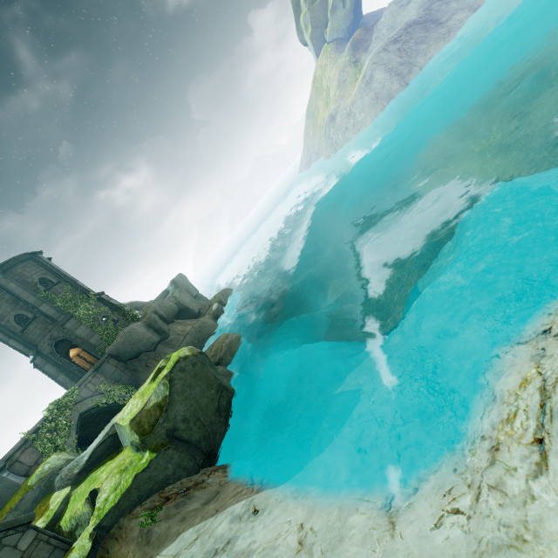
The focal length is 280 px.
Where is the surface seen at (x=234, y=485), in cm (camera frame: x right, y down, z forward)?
(-109, 511, 692)

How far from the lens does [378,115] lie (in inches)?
1181

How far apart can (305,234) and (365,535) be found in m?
39.0

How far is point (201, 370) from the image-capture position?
28.8 ft

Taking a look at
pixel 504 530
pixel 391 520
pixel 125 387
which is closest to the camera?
pixel 504 530

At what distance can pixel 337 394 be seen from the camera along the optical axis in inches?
313

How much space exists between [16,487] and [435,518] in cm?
1367

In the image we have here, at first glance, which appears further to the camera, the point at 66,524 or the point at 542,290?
the point at 66,524

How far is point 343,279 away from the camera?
26.3m

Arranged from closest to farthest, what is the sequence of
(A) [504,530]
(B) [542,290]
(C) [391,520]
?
(A) [504,530] < (C) [391,520] < (B) [542,290]

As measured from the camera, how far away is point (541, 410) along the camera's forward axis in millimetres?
3123

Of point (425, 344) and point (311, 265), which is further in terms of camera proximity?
point (311, 265)

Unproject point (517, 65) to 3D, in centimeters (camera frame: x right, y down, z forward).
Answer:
(1712, -1531, 2003)

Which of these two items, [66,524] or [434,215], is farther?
[434,215]

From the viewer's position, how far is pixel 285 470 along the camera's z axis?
20.9 ft

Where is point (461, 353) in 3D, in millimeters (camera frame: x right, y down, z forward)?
(3348, 1366, 5113)

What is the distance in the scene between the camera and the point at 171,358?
398 inches

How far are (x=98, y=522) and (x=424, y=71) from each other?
124 feet

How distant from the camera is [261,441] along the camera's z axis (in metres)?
9.28

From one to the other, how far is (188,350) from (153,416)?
204 cm

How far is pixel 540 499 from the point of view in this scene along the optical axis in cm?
271

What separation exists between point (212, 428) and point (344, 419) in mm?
4292

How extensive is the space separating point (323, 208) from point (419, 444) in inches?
1489
